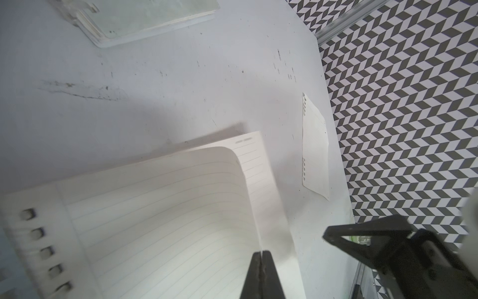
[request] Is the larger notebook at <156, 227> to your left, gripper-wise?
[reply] Yes.
